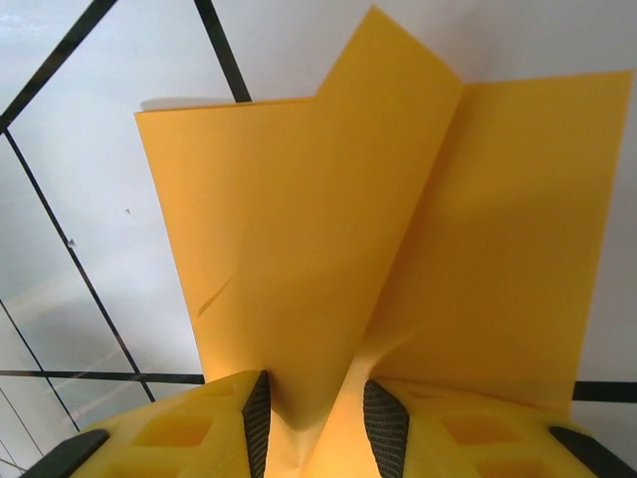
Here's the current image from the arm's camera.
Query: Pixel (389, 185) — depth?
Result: approx. 68 mm
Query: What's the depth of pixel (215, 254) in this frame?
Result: approx. 98 mm
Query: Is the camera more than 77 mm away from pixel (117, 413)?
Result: yes
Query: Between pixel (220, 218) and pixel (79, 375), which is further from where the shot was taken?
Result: pixel (79, 375)
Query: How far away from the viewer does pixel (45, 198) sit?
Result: approx. 133 mm
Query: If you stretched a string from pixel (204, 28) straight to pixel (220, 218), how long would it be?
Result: approx. 39 mm
